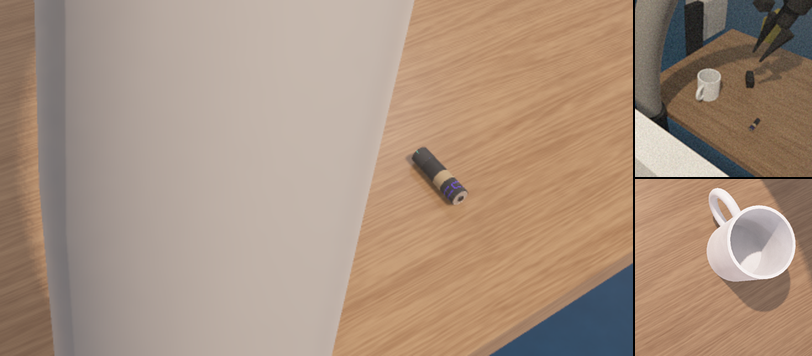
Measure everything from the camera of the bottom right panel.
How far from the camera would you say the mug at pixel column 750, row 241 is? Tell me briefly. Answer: Estimated at 36.1 cm.
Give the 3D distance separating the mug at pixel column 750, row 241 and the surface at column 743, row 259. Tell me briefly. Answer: ~2.4 cm
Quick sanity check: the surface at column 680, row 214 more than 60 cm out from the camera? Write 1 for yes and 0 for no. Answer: 0
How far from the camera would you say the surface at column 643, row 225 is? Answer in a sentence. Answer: I'd estimate 32.7 cm.
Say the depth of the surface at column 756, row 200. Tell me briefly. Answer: About 37.3 cm from the camera.
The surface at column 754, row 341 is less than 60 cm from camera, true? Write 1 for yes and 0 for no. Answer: 1
